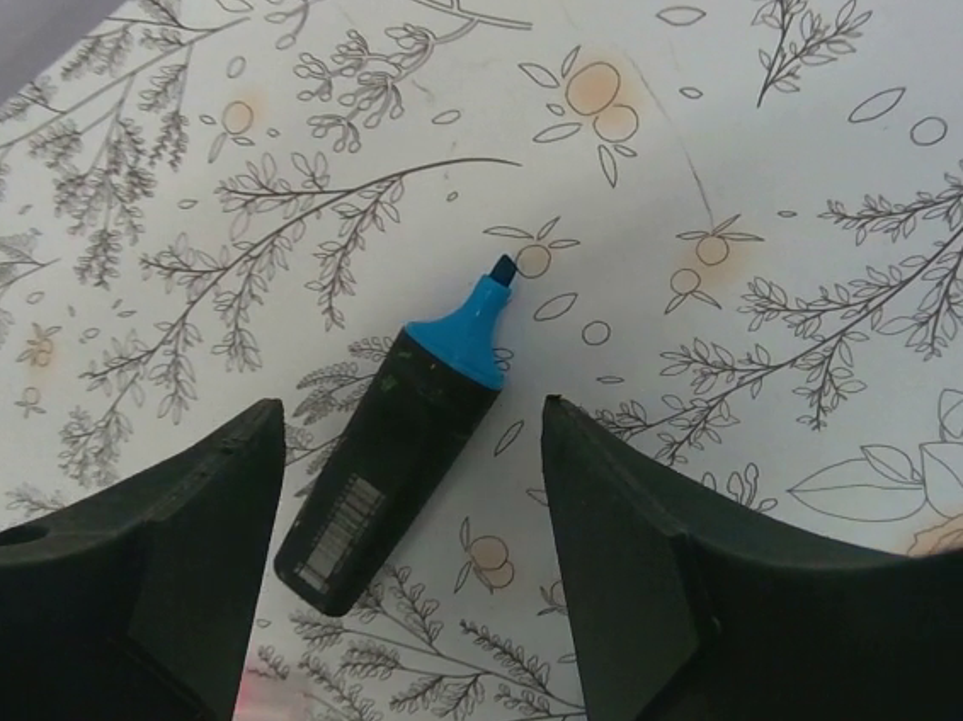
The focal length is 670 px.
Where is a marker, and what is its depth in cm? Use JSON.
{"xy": [431, 391], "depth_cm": 15.2}
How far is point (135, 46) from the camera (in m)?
0.19
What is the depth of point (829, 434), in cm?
14.4
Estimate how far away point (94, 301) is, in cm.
19.7
